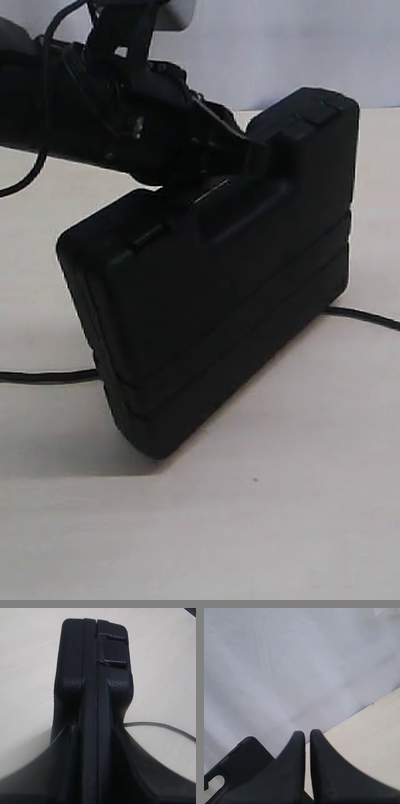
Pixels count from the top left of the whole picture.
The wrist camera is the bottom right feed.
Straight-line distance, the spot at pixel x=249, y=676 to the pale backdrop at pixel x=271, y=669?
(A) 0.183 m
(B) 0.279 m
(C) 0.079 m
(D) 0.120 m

(C)

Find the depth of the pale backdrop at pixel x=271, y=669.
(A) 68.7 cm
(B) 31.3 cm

(A)

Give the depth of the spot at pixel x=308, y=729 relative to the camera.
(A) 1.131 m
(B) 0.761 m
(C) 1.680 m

(B)

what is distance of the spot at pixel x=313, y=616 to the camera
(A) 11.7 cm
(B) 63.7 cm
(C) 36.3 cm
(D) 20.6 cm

(B)

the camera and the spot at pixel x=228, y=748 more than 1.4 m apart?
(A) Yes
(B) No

(B)

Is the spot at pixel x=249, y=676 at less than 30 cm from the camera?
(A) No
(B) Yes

(A)

